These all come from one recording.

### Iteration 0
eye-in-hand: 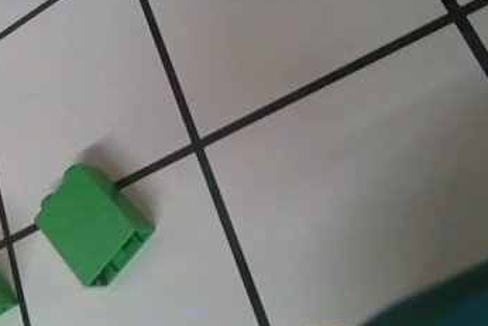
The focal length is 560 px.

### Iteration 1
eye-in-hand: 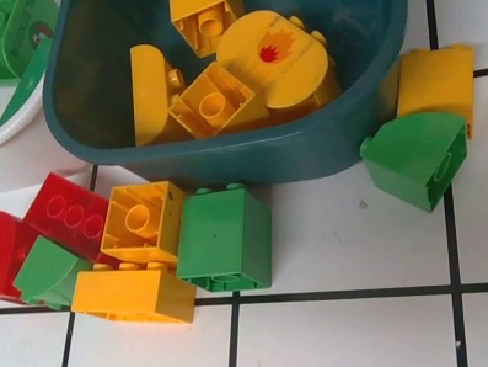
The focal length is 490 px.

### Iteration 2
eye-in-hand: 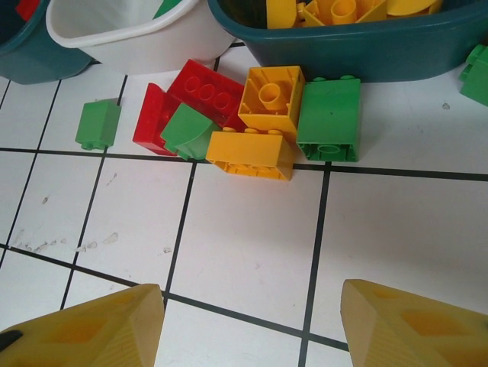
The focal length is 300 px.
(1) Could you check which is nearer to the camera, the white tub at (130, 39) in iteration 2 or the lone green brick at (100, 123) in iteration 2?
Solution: The white tub is closer to the camera.
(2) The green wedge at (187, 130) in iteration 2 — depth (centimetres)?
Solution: Around 20.2 cm.
